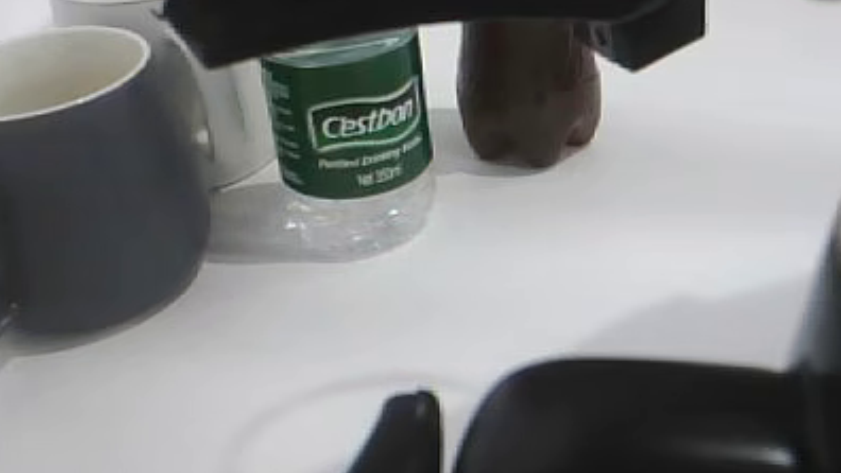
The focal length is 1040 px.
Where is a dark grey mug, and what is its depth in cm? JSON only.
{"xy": [66, 204], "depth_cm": 33.7}
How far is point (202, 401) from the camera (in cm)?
32.6
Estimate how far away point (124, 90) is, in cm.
34.2
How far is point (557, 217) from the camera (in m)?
0.402
